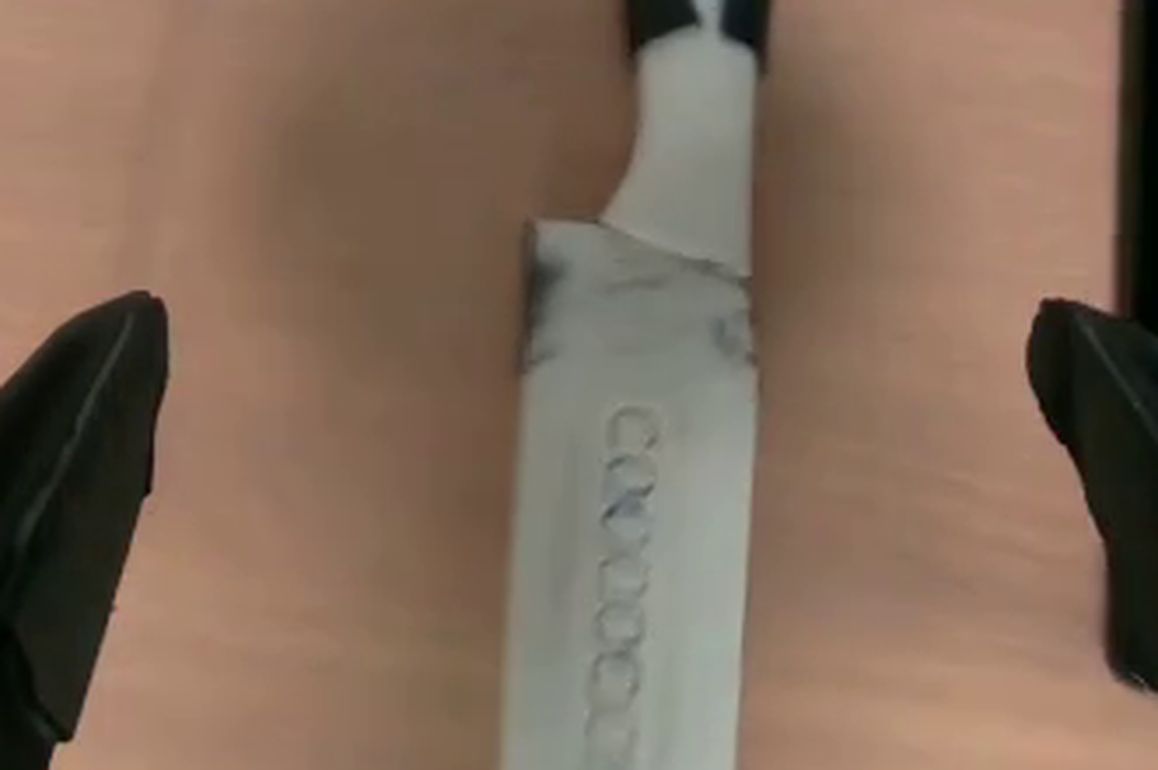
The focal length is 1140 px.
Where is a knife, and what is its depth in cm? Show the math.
Location: (655, 554)
Edges: (524, 341), (755, 353)
Size in pixels = √((755 − 524)² + (353 − 341)²) = 231 px
Real size ≈ 4.6 cm
Depth = focal length × real size / size in pixels = 1140 × 4.6 / 231 = 22.7 cm
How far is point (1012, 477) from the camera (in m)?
0.234
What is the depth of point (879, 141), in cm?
25.1
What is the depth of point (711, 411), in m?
0.222
